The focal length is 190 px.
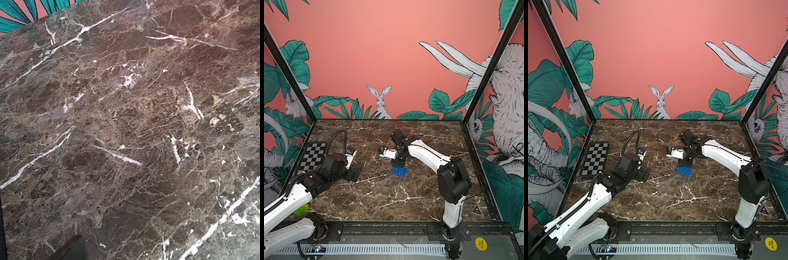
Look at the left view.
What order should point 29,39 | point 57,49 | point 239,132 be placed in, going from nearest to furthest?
1. point 239,132
2. point 57,49
3. point 29,39

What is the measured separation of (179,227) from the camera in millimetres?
228

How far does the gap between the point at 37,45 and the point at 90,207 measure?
1.103ft

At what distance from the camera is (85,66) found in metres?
0.385

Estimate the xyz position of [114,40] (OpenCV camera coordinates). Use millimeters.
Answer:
(-24, -160, 386)

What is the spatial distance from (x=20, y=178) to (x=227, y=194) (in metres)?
0.310

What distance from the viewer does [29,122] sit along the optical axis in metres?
0.376

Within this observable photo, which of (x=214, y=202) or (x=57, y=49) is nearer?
(x=214, y=202)

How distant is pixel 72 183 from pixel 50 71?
21.3 centimetres

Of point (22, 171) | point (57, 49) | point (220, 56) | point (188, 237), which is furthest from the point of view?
point (57, 49)

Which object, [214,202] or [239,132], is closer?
[214,202]

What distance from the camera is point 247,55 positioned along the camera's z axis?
281 millimetres

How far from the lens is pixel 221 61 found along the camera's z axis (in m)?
0.294

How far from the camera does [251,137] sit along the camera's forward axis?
0.234 m

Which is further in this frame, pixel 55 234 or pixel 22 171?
pixel 22 171

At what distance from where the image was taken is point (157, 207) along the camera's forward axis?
0.810 ft

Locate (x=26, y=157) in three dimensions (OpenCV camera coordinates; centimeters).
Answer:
(-15.7, 4.2, 34.9)

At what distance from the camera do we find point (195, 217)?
22.5cm

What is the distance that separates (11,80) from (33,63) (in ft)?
0.163

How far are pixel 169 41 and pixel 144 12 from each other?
0.304 ft

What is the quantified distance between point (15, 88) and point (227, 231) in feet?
1.412

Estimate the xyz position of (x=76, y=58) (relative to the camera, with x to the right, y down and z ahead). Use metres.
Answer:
(-0.095, -0.127, 0.400)

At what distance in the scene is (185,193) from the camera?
24.0cm
